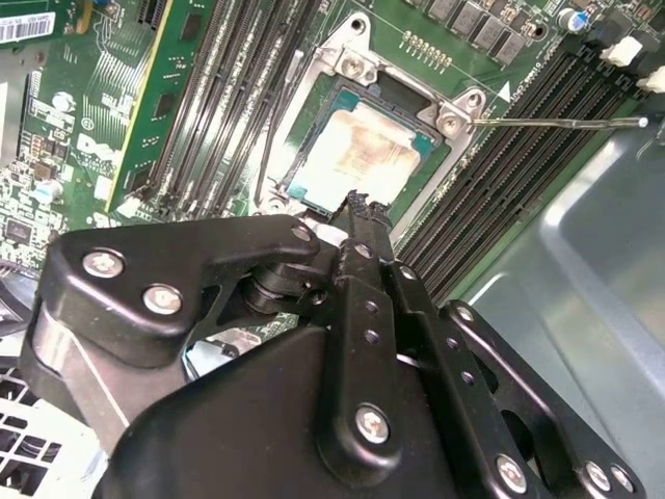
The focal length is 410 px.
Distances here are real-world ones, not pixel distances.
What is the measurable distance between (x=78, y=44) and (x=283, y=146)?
87 mm

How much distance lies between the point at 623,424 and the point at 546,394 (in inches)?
2.13

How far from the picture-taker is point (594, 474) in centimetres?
8.1

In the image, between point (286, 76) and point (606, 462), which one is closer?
point (606, 462)

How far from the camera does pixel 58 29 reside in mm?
133

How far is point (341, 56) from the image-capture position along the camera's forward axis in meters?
0.155

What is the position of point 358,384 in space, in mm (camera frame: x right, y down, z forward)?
(5, 23, 68)

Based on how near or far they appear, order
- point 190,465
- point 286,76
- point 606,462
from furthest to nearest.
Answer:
point 286,76 > point 606,462 > point 190,465

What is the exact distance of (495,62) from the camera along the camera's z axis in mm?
161

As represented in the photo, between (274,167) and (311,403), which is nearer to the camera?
(311,403)

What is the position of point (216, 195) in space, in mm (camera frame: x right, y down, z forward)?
(-53, -24, 192)

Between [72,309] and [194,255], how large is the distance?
0.025 metres

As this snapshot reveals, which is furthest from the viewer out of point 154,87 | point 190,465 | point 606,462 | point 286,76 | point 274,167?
point 274,167

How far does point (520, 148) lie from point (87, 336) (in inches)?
6.92

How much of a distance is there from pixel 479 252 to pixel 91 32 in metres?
0.194

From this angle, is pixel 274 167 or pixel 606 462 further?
pixel 274 167

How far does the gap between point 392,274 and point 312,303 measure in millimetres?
27

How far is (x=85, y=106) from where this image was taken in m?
0.170

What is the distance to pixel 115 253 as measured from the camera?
0.239 ft

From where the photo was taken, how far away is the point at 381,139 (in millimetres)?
171

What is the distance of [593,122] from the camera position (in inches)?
6.63

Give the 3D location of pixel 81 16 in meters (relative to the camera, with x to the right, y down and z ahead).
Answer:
(-0.086, -0.080, 0.141)

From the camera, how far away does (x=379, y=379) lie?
0.072 m
